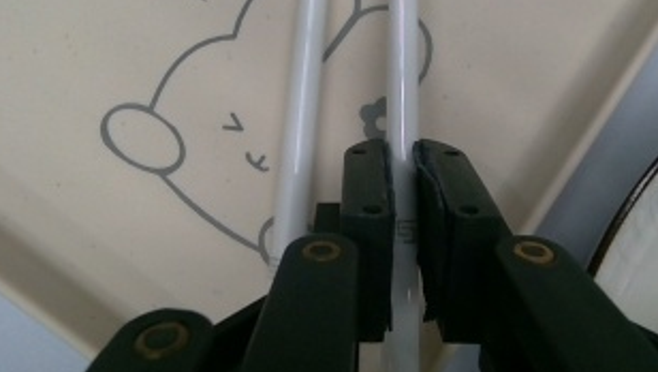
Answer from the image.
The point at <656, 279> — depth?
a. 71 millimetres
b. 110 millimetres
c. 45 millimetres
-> b
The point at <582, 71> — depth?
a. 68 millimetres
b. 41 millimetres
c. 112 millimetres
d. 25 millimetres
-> c
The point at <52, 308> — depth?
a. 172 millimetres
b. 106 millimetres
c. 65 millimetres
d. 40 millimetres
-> b
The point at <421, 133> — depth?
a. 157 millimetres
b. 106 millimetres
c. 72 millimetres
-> b
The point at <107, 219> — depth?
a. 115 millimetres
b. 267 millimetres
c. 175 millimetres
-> a
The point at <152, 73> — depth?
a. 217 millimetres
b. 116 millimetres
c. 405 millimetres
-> b
